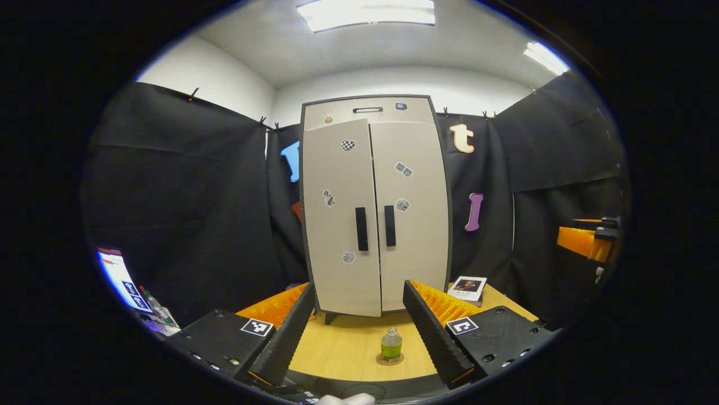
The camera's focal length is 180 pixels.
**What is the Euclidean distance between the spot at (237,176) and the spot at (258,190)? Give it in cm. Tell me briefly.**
Measured point to point, the spot at (237,176) and the spot at (258,190) are 22.0 centimeters apart.

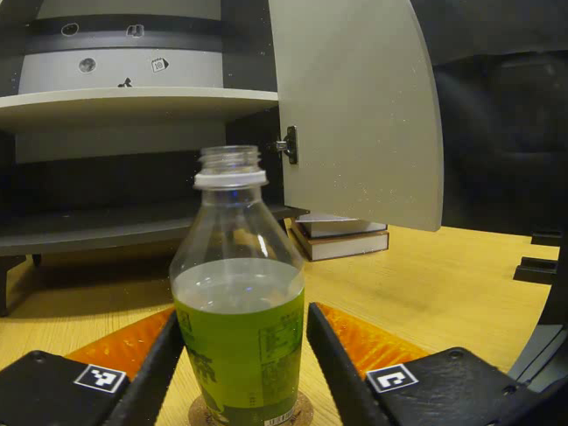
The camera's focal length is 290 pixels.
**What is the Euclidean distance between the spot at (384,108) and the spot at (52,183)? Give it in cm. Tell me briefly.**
Measured point to point, the spot at (384,108) and the spot at (52,183) are 59.8 centimeters apart.

